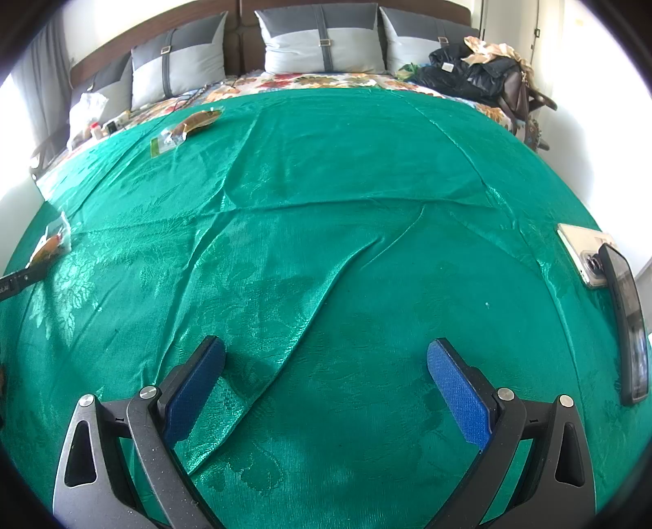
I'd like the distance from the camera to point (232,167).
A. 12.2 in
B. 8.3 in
B

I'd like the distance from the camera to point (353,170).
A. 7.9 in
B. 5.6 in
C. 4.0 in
A

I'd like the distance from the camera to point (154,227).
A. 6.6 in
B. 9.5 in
A

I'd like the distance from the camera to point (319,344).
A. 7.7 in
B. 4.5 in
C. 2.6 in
B

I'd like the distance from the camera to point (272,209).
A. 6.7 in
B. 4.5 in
A

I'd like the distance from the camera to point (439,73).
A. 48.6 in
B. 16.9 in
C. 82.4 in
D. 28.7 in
D

